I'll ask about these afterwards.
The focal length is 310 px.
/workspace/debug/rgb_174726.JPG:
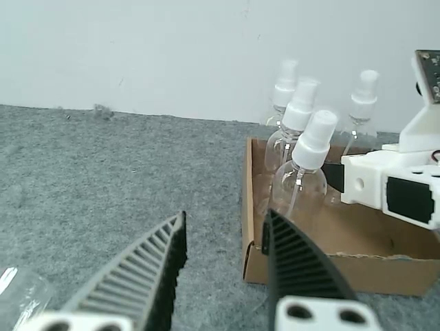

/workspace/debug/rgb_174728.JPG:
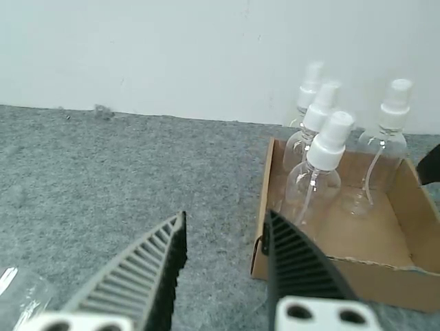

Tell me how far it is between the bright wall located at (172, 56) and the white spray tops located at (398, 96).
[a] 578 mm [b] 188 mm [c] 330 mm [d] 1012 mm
[c]
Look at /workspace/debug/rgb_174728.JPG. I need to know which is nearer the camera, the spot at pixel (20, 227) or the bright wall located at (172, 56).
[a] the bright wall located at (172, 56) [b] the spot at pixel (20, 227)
[b]
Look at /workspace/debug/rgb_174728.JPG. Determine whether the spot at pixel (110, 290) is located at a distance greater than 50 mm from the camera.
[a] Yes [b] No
[a]
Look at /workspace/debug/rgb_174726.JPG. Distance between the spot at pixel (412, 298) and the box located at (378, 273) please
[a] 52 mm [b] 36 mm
[a]
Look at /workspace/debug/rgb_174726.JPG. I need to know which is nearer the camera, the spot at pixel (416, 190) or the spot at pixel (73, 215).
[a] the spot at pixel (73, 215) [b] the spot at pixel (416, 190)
[b]
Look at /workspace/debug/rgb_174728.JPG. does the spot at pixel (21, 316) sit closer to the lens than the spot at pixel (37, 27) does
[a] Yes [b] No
[a]
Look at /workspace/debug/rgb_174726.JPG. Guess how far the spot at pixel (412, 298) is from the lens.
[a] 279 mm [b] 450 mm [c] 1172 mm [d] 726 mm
[a]
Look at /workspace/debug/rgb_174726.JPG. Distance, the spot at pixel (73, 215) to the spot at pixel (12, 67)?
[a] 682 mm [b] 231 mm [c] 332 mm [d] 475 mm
[c]
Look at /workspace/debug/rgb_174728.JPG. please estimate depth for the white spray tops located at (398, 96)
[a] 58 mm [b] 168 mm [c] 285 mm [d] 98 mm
[c]
